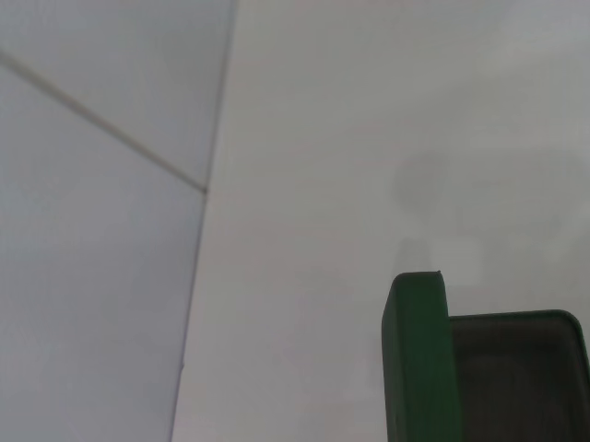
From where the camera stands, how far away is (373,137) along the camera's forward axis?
401 millimetres

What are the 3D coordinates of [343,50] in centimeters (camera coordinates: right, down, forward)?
(4.3, -13.7, 44.6)

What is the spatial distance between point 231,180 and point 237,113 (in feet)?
0.21

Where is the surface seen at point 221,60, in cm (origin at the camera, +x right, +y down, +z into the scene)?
(-5.9, -14.5, 49.8)

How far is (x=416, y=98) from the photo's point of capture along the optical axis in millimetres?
392

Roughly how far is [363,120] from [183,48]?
0.16m

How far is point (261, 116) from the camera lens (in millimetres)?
470

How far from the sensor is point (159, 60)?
43.0 centimetres

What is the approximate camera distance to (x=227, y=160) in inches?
18.66

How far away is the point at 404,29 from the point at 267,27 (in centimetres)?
14.1

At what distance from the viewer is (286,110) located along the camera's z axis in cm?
45.6

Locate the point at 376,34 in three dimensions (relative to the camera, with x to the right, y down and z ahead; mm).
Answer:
(67, -145, 433)

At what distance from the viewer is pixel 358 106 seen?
0.42m

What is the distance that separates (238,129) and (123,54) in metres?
0.12

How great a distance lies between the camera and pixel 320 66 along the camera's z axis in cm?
45.4

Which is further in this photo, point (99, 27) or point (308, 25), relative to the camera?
point (308, 25)

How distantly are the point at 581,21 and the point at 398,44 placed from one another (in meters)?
0.12

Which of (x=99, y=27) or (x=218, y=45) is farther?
(x=218, y=45)

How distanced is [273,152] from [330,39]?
0.10 metres

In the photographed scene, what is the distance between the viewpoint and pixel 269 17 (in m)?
0.51
